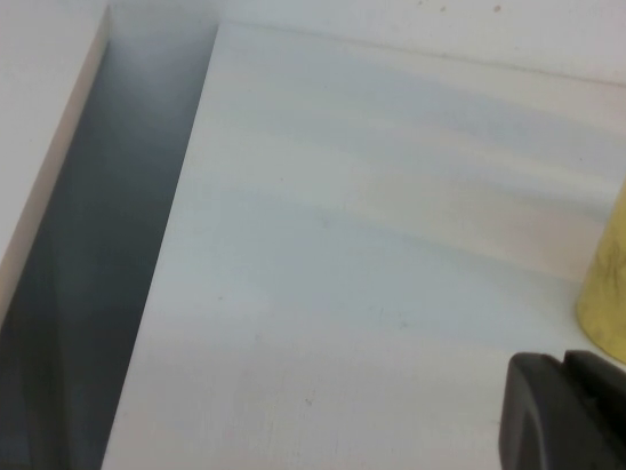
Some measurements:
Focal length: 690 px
**Question:** Judge whether the yellow cup at (625, 277) lies more than 0.8 m away from the camera.
A) No
B) Yes
**Answer:** A) No

**Question:** Give me the range from the camera to point (283, 336).
A) 1.530 m
B) 0.333 m
C) 0.714 m
**Answer:** B) 0.333 m

**Question:** The yellow cup at (625, 277) from point (113, 444), distance?
A) 0.135 m
B) 0.238 m
**Answer:** B) 0.238 m

**Question:** Report the point-to-point distance between point (551, 382) and point (352, 205).
A) 0.695 m
B) 0.328 m
C) 1.469 m
D) 3.107 m
**Answer:** B) 0.328 m

**Question:** Point (104, 377): less than 2.1 m from camera?
A) No
B) Yes
**Answer:** B) Yes

